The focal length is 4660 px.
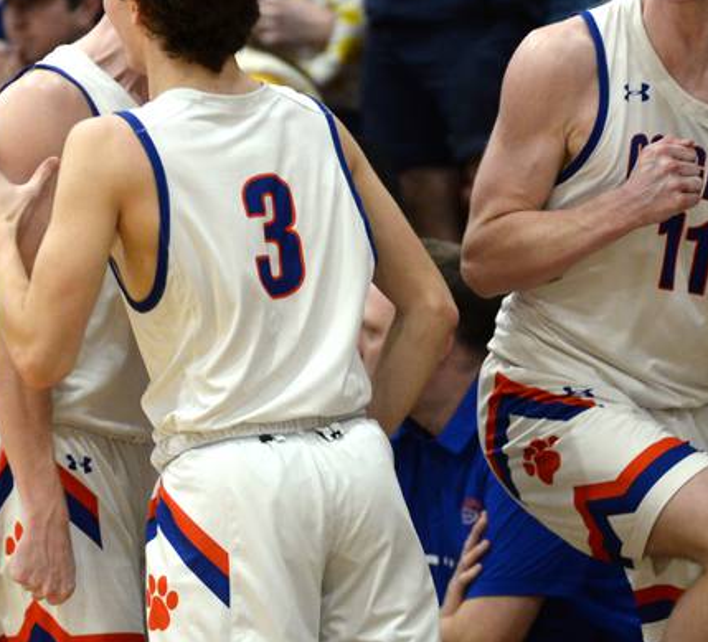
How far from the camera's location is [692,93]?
29.1 ft

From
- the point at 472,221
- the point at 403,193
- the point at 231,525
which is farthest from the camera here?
the point at 403,193

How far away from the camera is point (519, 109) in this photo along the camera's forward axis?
8.78 m

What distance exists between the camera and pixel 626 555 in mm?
8761

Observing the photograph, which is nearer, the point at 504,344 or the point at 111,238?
the point at 111,238

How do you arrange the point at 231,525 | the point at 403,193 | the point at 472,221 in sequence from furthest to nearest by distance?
the point at 403,193 > the point at 472,221 > the point at 231,525

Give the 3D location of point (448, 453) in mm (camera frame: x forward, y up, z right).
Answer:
(10267, -291, 207)

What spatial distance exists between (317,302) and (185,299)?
251 mm

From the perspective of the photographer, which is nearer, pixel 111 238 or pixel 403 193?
pixel 111 238

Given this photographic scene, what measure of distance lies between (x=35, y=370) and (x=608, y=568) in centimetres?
251

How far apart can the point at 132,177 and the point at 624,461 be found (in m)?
1.49

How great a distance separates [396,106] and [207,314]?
6430 mm

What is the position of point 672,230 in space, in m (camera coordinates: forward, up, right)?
(8.85, 0.17, 0.60)

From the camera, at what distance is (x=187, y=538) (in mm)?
7549

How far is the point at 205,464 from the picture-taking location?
7.56 m

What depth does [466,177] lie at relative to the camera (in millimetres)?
13998

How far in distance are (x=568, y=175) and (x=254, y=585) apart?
172 cm

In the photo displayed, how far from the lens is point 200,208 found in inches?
298

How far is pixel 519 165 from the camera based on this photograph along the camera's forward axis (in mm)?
8818

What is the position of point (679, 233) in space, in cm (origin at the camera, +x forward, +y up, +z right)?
(886, 17, 62)

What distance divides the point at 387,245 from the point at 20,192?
26.8 inches

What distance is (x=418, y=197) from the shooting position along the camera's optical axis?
14.1m

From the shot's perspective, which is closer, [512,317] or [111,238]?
[111,238]
